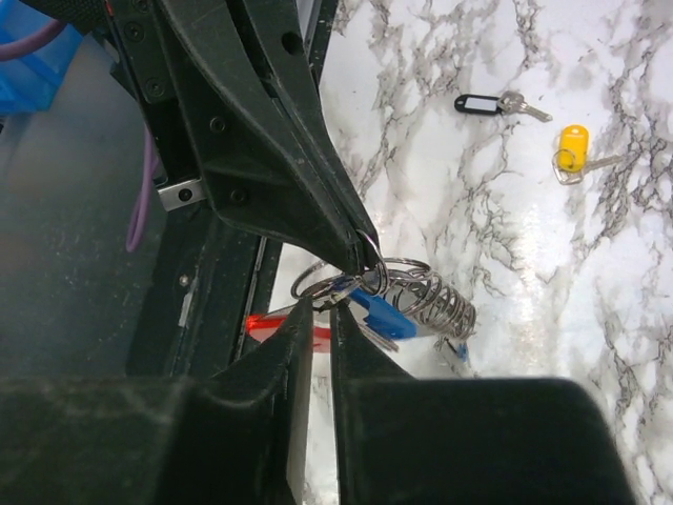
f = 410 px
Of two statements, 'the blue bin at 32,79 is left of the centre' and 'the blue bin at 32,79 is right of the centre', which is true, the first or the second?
The first.
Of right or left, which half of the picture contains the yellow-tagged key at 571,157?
Right.
